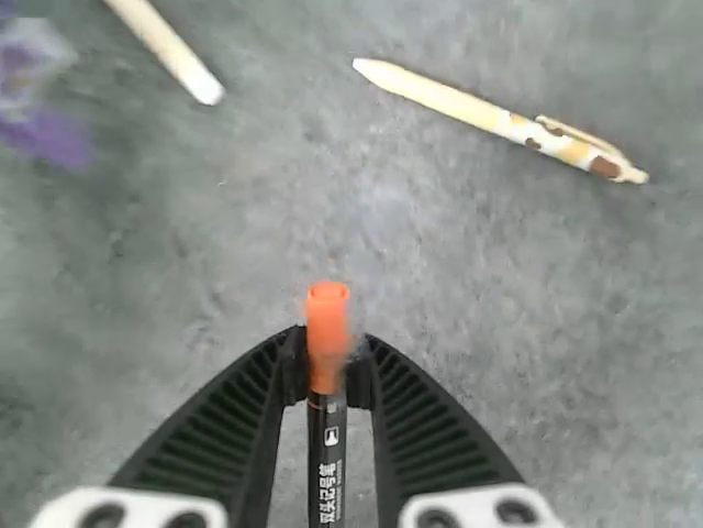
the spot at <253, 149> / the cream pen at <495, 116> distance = 11 cm
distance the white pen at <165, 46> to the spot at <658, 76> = 22 cm
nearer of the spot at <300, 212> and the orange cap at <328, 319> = The orange cap at <328, 319>
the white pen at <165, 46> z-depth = 22 cm
